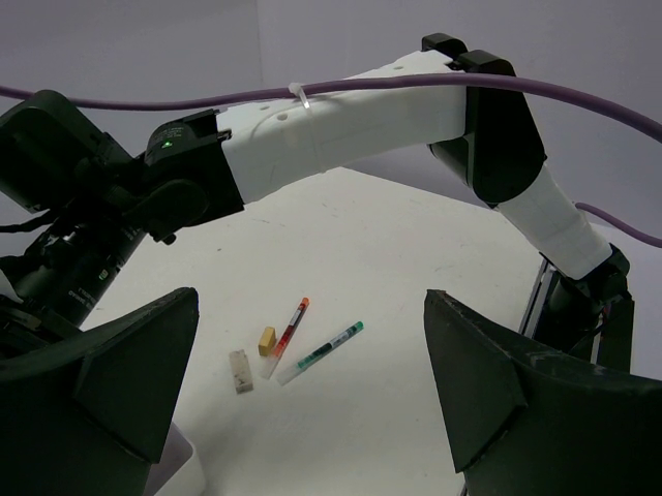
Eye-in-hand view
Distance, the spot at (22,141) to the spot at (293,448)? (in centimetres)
37.0cm
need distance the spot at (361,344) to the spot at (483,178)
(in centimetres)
29.7cm
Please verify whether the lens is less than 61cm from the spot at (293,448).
yes
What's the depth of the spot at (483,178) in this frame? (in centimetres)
32.6cm
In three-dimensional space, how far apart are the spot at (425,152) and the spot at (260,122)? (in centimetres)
65.8cm
